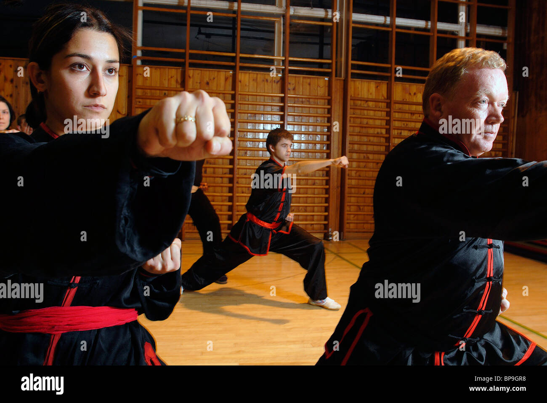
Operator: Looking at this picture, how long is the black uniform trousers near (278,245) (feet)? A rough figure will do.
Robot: 4ft.
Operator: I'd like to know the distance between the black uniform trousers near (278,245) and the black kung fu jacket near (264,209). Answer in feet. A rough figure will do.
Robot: 1ft.
